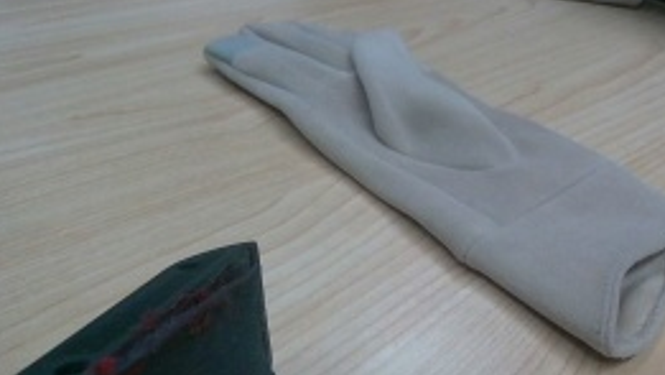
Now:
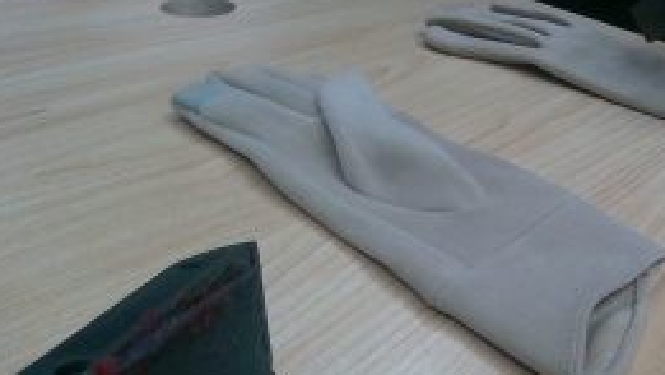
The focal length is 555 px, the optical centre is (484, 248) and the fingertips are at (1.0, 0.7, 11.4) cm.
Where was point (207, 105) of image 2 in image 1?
[240, 57]
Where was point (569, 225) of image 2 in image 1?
[603, 190]
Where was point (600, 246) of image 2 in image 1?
[634, 212]
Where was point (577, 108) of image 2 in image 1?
[612, 77]
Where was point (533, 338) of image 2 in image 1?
[565, 298]
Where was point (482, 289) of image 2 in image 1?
[514, 248]
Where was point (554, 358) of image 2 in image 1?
[585, 319]
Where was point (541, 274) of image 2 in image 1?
[574, 236]
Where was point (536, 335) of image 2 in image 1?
[568, 296]
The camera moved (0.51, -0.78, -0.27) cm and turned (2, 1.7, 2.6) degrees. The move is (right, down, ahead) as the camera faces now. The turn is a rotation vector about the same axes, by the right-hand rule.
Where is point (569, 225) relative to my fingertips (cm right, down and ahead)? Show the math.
In image 1: (603, 190)
Lens distortion: small
Corrected for the turn = (603, 190) rotated by (-2, -1.7, -2.6) degrees = (583, 205)
Disparity in y = 205 - 225 = -20 px
Pixels from centre = 205 - 248 = -43 px
Depth = (focal length * move down - pixels from centre * move ahead) / disparity = (555 * (-0.78) - (-43) * (-0.27)) / (-20) = (-432.9 - 11.61) / (-20) = -444.51 / (-20) = 22.2 cm
Right of the camera = (x - centre x) * depth / focal length = (569 - 484) * 22.2 / 555 = 3.4 cm
Down from the camera = (y - centre y) * depth / focal length = (225 - 248) * 22.2 / 555 = -0.9 cm
Offset = (right, down, depth) - fingertips = (3.4, -0.9, 22.2) - (1.0, 0.7, 11.4) = (2.4, -1.6, 10.8) cm
Between the fingers? no
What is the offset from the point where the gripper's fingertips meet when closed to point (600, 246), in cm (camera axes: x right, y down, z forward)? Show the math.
In image 1: (634, 212)
Lens distortion: small
Corrected for the turn = (634, 212) rotated by (-2, -1.7, -2.6) degrees = (615, 225)
Disparity in y = 225 - 246 = -21 px
Pixels from centre = 225 - 248 = -23 px
Depth = (focal length * move down - pixels from centre * move ahead) / disparity = (555 * (-0.78) - (-23) * (-0.27)) / (-21) = (-432.9 - 6.21) / (-21) = -439.11 / (-21) = 20.9 cm
Right of the camera = (x - centre x) * depth / focal length = (600 - 484) * 20.9 / 555 = 4.4 cm
Down from the camera = (y - centre y) * depth / focal length = (246 - 248) * 20.9 / 555 = -0.1 cm
Offset = (right, down, depth) - fingertips = (4.4, -0.1, 20.9) - (1.0, 0.7, 11.4) = (3.4, -0.8, 9.5) cm
Between the fingers? no
